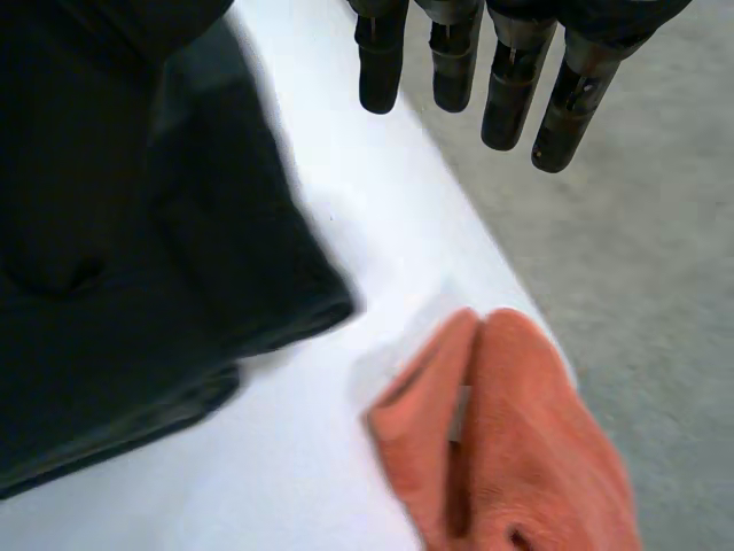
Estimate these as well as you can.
What distance is the spot at pixel 400,335 from the camera at? -> roughly 12.0 inches
Find the crumpled orange cloth. Give the pixel, then the depth in inches. -> 517,449, 9.0 inches
Work out which of the spot at pixel 259,520 and the spot at pixel 661,177 is closer to the camera. -> the spot at pixel 259,520
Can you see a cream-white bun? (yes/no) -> no
